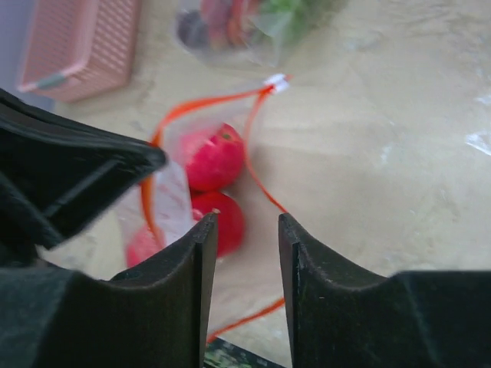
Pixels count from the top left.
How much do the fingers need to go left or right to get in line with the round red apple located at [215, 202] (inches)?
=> left by 1.4
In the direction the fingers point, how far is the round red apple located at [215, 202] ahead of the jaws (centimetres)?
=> 11.2
